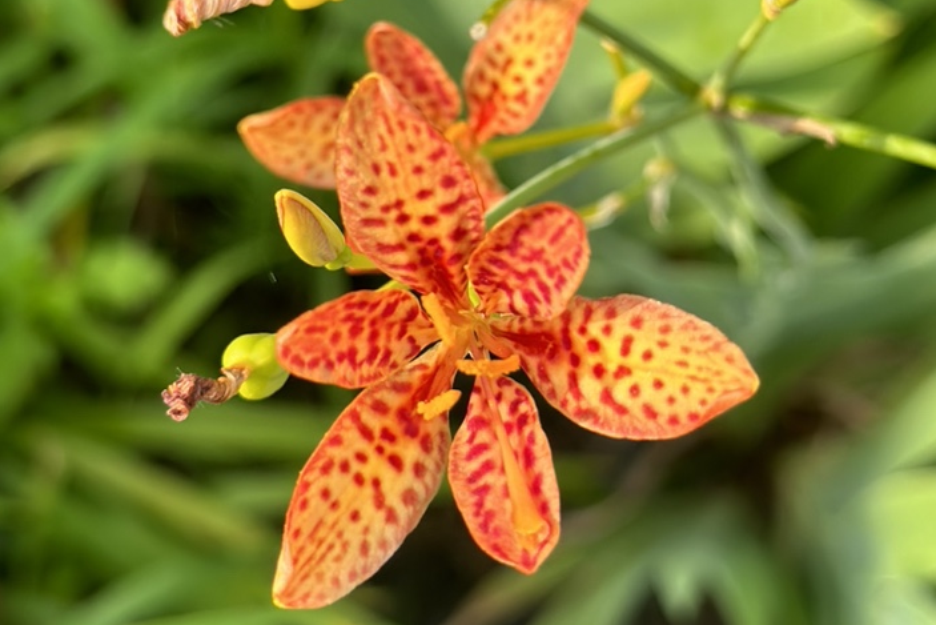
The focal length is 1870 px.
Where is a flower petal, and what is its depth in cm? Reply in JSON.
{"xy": [361, 491], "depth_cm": 19.6}
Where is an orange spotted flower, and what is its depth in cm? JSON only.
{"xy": [479, 343], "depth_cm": 21.2}
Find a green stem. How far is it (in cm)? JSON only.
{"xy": [876, 143], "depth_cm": 21.6}
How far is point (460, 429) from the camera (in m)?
0.202
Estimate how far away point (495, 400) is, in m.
0.204
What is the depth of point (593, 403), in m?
0.201
